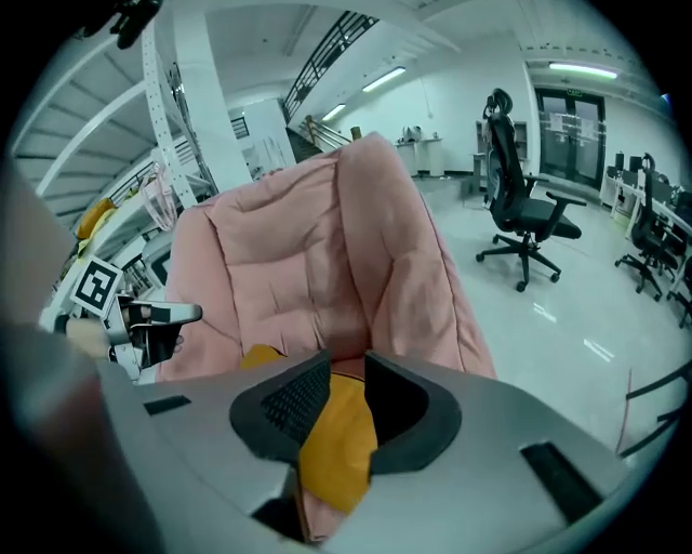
Question: What distance separates the spot at pixel 341,279 from the camera (inches)?
Answer: 14.2 inches

Question: Which one is less deep in the scene, the spot at pixel 307,177 or the spot at pixel 446,134?
Answer: The spot at pixel 307,177

Question: Does the spot at pixel 390,287 lie farther from the camera than the spot at pixel 462,208?
Answer: No

Question: Any idea how far the spot at pixel 446,134 is from the spot at pixel 462,254 (inches)?
Answer: 105.3 inches

